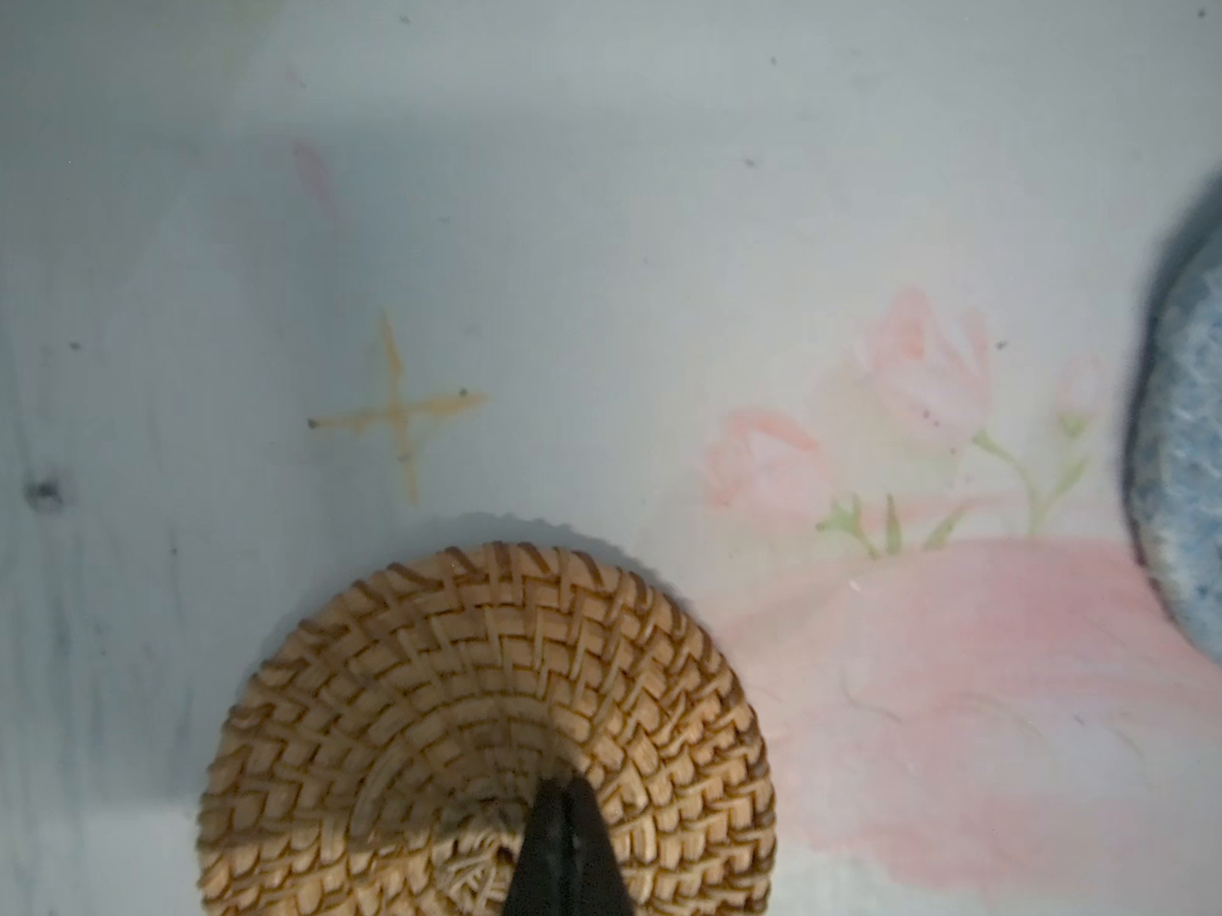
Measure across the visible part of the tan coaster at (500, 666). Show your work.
Actual size ≈ 9.8 cm
Edge pixels: (223, 732), (758, 732)
Size in pixels = 758 - 223 = 535 px
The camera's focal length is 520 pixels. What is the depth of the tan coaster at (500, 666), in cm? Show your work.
Distance = focal length · actual size / size in pixels = 520 · 9.8 / 535 = 9.5 cm
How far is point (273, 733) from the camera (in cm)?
9.1
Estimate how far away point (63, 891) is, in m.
0.096
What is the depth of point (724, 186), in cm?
9.2
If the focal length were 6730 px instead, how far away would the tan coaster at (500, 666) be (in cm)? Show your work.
Distance = focal length · actual size / size in pixels = 6730 · 9.8 / 535 = 123.3 cm
